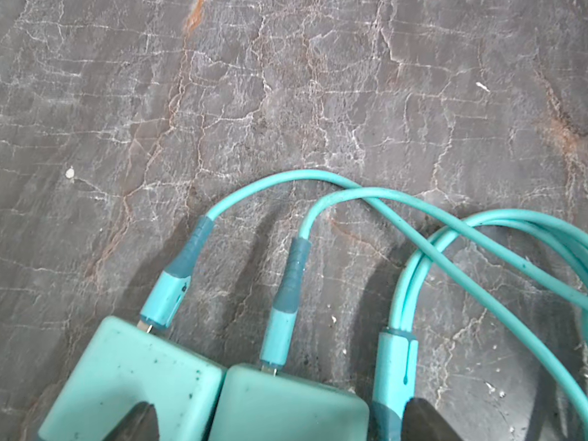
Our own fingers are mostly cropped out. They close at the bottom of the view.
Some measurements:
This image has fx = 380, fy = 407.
**Question:** How long is a straight line from the fingertips to the teal charger at (x=130, y=368) in inches? Return JSON.
**Answer:** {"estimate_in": 1.7}

